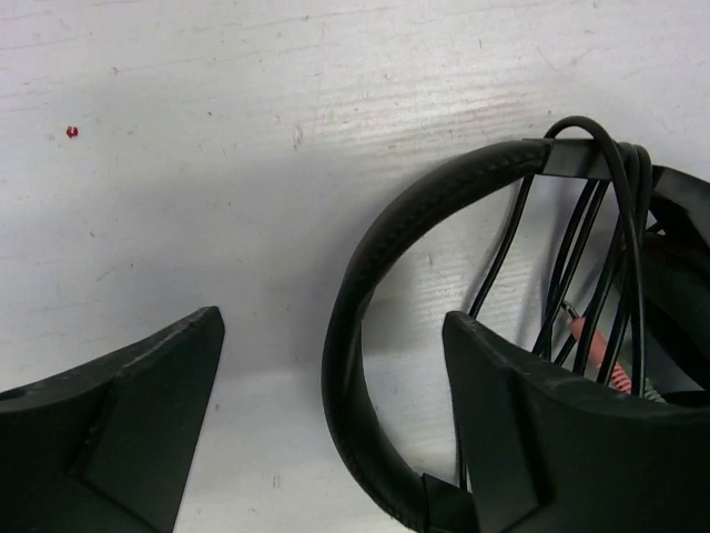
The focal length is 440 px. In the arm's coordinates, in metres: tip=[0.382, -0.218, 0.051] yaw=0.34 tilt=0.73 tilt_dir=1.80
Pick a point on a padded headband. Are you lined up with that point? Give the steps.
Padded headband: at (361, 289)
Where the gripper would land if lowered straight down: (331, 319)
Error right in the picture ≈ 0.009 m
Error up in the picture ≈ 0.012 m
Picture right, in the arm's axes = (cos(yaw), sin(yaw)) = (cos(0.34), sin(0.34)) = (0.943, 0.333)
Picture up, in the arm's axes = (-sin(yaw), cos(yaw)) = (-0.333, 0.943)
Move = error right × picture right + error up × picture up = 0.009 × (0.943, 0.333) + 0.012 × (-0.333, 0.943) = (0.004, 0.014) m
New position = tip + move = (0.382, -0.218) + (0.004, 0.014) = (0.386, -0.204) m
Length of the move = √(0.004² + 0.014²) = 0.015 m
Lined up (within 0.02 m)? 0.015 < 0.02, so yes
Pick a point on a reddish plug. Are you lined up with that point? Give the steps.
Reddish plug: at (600, 349)
Where the gripper would land if lowered straight down: (331, 319)
Error right in the picture ≈ 0.110 m
Error up in the picture ≈ -0.020 m
Picture right, in the arm's axes = (cos(yaw), sin(yaw)) = (cos(0.34), sin(0.34)) = (0.943, 0.333)
Picture up, in the arm's axes = (-sin(yaw), cos(yaw)) = (-0.333, 0.943)
Move = error right × picture right + error up × picture up = 0.110 × (0.943, 0.333) + (-0.020) × (-0.333, 0.943) = (0.110, 0.018) m
New position = tip + move = (0.382, -0.218) + (0.110, 0.018) = (0.492, -0.200) m
Length of the move = √(0.110² + 0.018²) = 0.111 m
Lined up (within 0.02 m)? 0.111 ≥ 0.02, so no
